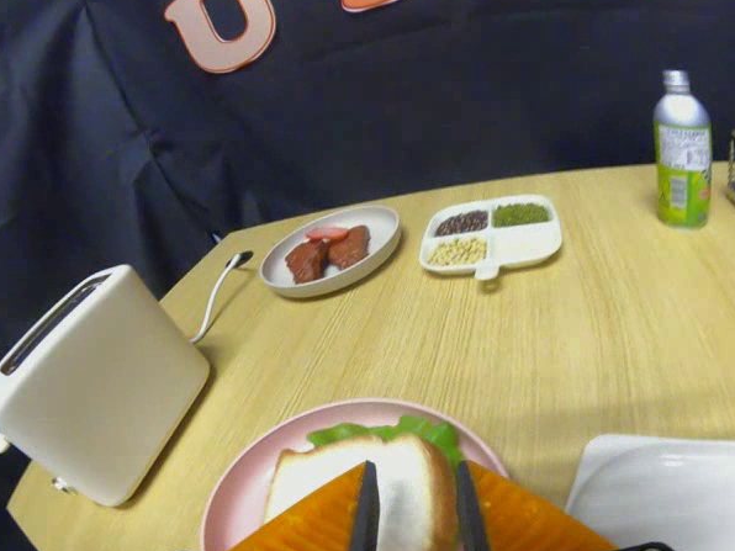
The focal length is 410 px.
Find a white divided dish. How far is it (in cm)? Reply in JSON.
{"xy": [525, 243], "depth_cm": 41.2}
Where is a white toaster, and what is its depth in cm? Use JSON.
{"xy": [91, 388], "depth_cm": 24.9}
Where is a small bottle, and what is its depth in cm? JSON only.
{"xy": [678, 111], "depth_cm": 28.7}
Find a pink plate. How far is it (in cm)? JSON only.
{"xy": [234, 512], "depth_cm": 23.0}
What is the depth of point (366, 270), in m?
0.47
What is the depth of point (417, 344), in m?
0.36
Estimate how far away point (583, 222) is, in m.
0.44
